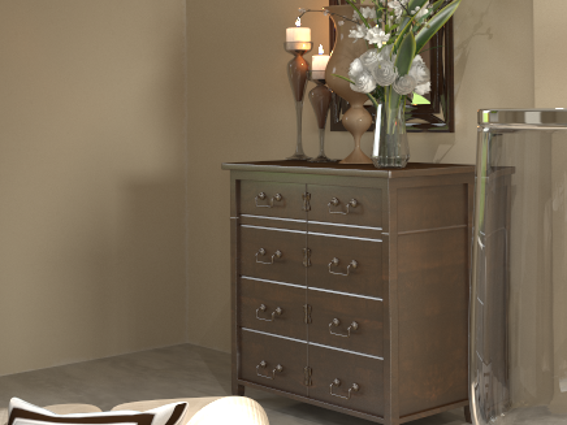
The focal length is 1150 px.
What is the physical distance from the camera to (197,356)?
477 centimetres

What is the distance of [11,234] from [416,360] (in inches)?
69.7

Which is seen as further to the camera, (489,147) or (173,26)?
(173,26)

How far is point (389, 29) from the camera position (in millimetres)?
3466

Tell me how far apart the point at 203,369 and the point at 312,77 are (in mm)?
1280

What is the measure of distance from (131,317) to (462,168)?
6.03 feet

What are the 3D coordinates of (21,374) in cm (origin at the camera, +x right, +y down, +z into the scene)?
(-98, 60, 453)

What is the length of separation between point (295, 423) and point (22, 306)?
1.34 metres

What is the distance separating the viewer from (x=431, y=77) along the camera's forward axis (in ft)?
12.4

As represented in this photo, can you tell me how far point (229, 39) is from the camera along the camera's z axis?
4696mm

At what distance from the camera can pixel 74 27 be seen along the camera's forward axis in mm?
4595

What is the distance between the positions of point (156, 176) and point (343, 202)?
59.5 inches

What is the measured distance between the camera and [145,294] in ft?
16.1

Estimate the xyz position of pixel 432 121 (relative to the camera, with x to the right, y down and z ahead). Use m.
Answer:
(0.50, -0.30, 3.81)

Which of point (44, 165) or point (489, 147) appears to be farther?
point (44, 165)

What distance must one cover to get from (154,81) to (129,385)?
128cm

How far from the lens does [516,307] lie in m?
0.87

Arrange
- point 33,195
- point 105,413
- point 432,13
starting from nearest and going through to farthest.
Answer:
1. point 105,413
2. point 432,13
3. point 33,195

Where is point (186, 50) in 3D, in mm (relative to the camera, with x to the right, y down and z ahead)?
(-417, -697, 4934)

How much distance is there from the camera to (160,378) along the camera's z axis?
14.5 ft

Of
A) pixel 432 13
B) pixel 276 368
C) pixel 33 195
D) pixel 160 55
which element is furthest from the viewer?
pixel 160 55

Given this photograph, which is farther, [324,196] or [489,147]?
[324,196]

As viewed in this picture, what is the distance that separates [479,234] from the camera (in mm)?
914
